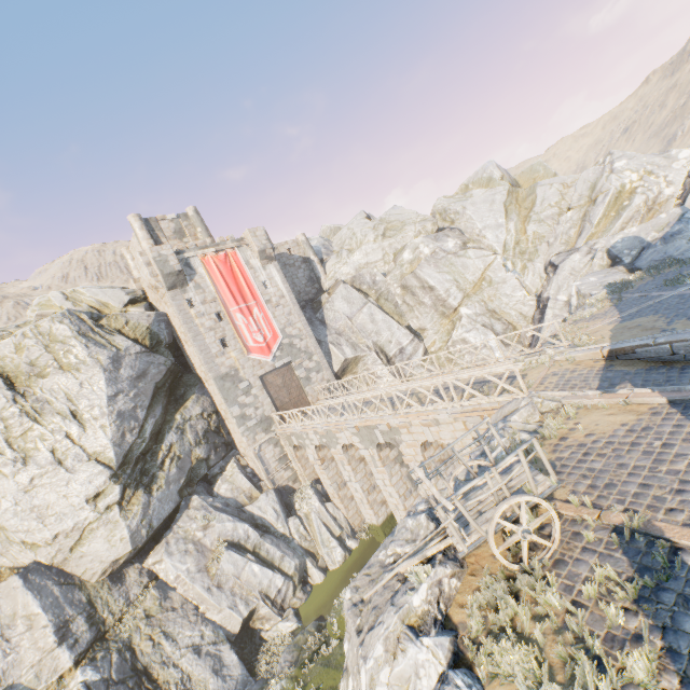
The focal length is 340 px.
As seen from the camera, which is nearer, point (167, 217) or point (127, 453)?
point (127, 453)

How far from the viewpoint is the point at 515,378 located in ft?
43.0

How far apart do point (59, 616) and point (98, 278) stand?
80.3m

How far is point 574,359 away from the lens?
41.6ft

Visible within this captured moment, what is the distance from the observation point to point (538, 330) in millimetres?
25359

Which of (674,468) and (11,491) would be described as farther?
(11,491)

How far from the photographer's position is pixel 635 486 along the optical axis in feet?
20.1

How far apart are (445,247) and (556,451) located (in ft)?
85.8

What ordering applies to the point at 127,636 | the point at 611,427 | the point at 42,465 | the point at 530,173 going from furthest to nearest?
the point at 530,173, the point at 42,465, the point at 127,636, the point at 611,427

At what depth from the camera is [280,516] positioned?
22094 mm

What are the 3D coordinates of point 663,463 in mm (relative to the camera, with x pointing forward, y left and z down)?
(6344, -5858, 2171)

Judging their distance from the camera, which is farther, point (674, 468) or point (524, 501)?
point (674, 468)

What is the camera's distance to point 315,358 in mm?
28531

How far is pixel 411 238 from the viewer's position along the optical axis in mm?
34469

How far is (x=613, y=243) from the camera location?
22453mm

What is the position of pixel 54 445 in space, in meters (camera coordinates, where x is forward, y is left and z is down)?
(18.02, 15.17, 5.26)

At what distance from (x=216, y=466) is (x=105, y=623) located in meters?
9.20

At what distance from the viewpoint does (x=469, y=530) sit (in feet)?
19.5

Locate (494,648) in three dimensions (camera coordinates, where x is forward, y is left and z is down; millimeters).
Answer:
(4598, -1990, 4045)

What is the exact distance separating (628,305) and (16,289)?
104191 millimetres

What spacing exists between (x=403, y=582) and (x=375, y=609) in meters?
0.63

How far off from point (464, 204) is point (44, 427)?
3492 centimetres

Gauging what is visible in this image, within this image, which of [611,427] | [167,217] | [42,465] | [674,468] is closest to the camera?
[674,468]
